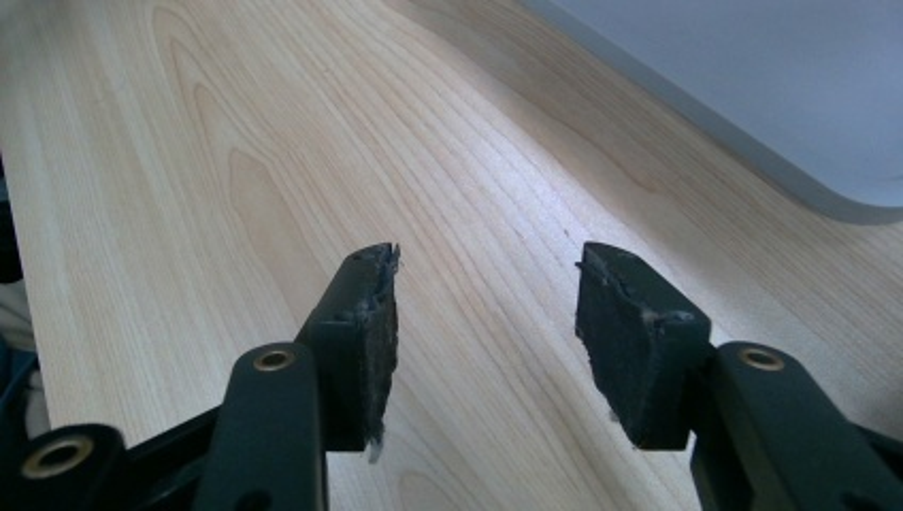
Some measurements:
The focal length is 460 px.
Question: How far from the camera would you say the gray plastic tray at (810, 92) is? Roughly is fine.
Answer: 6 inches

